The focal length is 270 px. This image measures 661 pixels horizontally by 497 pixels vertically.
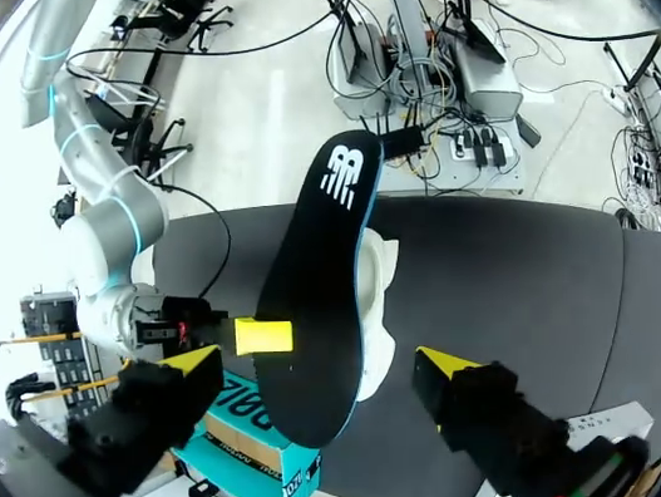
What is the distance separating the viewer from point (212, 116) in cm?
178.9

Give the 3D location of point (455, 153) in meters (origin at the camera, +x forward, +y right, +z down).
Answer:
(0.952, 0.518, -0.390)

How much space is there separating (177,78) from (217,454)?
10.798ft

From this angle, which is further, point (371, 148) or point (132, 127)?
point (132, 127)

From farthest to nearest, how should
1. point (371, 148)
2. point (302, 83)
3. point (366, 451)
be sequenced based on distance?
1. point (302, 83)
2. point (366, 451)
3. point (371, 148)

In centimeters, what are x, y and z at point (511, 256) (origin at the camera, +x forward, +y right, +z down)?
(34.9, 28.8, 1.0)

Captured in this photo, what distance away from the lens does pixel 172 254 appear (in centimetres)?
69.0

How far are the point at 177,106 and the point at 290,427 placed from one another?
2.873 meters

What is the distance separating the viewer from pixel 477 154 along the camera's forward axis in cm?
90.3

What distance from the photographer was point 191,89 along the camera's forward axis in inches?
77.59

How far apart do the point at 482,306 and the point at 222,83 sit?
2340 millimetres

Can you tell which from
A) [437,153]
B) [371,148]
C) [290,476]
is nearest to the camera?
[371,148]

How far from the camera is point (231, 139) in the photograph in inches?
65.97

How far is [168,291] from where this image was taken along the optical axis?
69.5 cm

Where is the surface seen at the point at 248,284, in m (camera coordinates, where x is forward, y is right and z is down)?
(0.555, -0.177, 0.077)

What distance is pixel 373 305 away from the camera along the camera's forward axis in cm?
34.3

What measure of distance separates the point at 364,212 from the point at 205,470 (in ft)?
2.480

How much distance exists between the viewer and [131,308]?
219 millimetres

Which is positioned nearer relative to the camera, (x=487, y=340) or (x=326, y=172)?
(x=326, y=172)

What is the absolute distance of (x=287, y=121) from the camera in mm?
1474

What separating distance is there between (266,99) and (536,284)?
1.796 m

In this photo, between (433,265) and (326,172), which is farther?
(433,265)

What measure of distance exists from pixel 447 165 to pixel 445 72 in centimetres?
39.7
